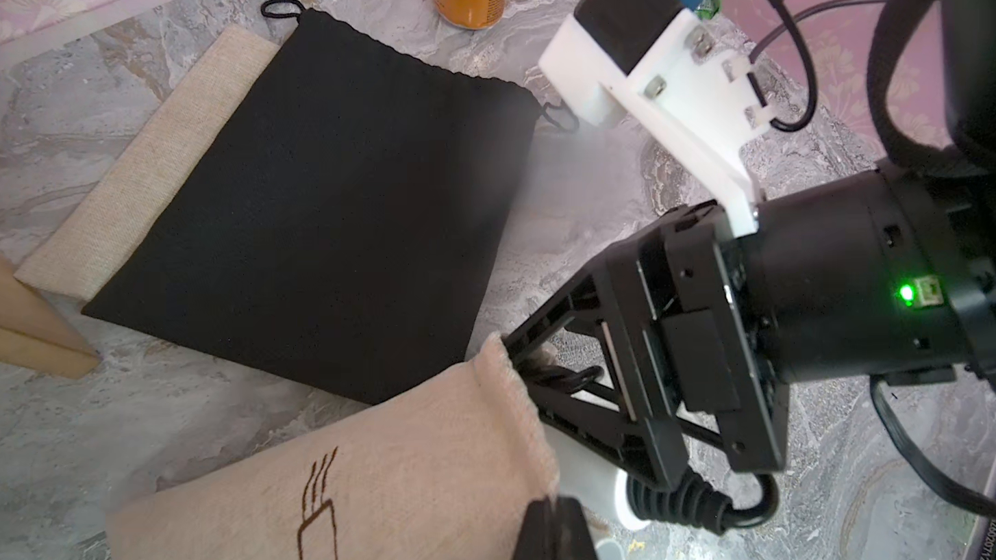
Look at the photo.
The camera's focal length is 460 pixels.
<question>If the beige pouch located at (101,233) were turned to face away from the black fabric pouch located at (311,264), which way would it face in the image, left or right?
A: left B: right</question>
<answer>A</answer>
<question>Would the test x > width / 2 evaluate to true for the beige pouch located at (101,233)?
A: no B: yes</question>
<answer>A</answer>
